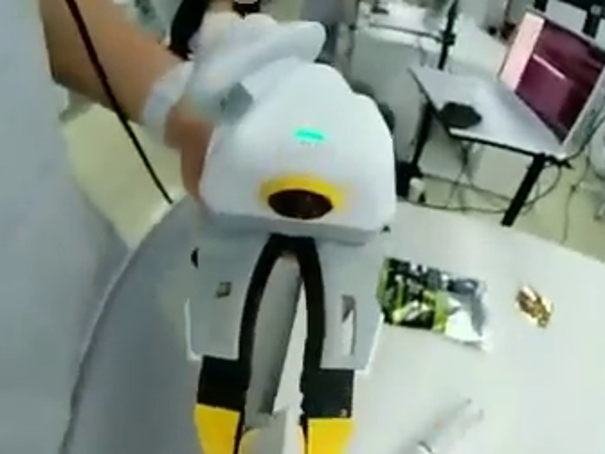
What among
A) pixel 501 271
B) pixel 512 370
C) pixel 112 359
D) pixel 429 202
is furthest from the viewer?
pixel 429 202

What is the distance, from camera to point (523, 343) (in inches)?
17.14

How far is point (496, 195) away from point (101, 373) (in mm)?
2296

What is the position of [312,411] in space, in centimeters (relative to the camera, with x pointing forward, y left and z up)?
(15.3, -0.5, -8.0)

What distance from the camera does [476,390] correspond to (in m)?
0.378

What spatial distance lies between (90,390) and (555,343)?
55.9 cm

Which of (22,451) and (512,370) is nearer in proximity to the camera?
(22,451)

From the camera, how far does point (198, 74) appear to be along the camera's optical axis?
0.422 ft

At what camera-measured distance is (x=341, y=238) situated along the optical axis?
16.5 cm

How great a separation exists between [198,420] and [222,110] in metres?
0.130

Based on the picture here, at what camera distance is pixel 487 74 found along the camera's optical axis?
163.0 cm

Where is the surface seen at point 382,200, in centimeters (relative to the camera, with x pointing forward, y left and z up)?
(13.3, -2.8, 1.0)

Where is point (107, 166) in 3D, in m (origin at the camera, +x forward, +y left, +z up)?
(1.904, 1.061, 0.374)

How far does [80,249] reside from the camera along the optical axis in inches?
8.47

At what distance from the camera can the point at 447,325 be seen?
1.439 feet

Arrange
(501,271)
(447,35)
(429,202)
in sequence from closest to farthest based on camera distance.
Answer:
(501,271) < (447,35) < (429,202)

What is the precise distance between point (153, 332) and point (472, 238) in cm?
51.7

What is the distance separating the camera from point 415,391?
1.212 ft

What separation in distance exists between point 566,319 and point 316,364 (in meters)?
0.523

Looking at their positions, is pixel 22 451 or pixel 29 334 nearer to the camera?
pixel 22 451

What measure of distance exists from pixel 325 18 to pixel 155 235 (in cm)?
202.9

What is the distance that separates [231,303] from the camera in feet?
0.540

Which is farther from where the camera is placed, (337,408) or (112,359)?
(112,359)
